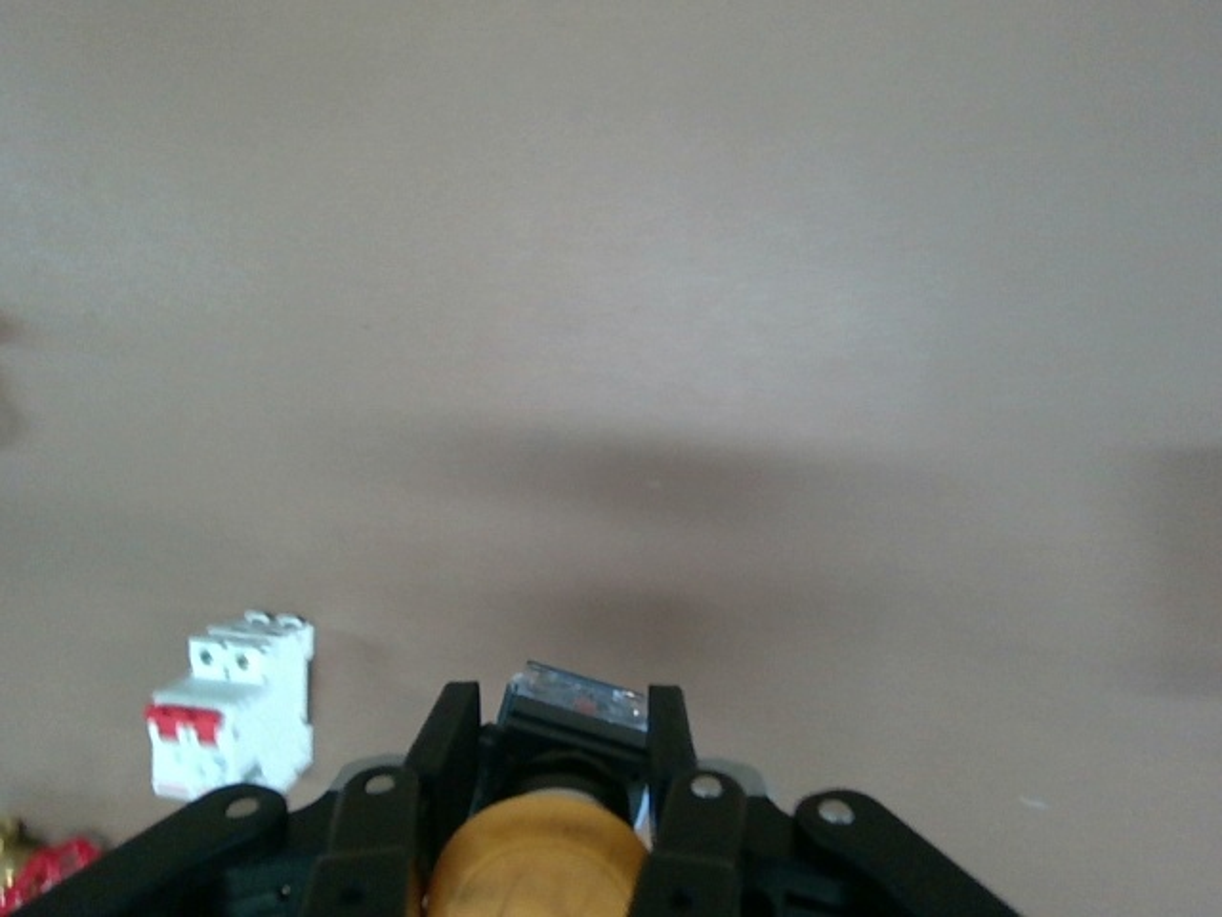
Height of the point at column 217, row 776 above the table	6.0 cm
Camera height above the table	33.5 cm
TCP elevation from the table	18.0 cm
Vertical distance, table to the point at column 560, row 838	22.5 cm
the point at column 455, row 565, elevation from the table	0.0 cm
